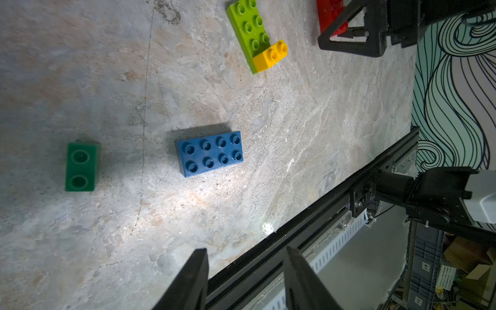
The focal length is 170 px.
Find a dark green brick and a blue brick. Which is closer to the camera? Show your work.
Dark green brick: at (80, 168), depth ≈ 11.8 cm
Blue brick: at (209, 153), depth ≈ 16.6 cm
Comparison: 11.8 < 16.6
Answer: dark green brick
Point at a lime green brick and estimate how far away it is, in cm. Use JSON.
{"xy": [248, 29], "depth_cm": 18.0}
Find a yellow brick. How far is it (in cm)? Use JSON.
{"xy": [270, 54], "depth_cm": 17.6}
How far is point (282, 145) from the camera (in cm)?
24.1
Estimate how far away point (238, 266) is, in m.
0.230
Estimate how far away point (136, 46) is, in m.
0.140
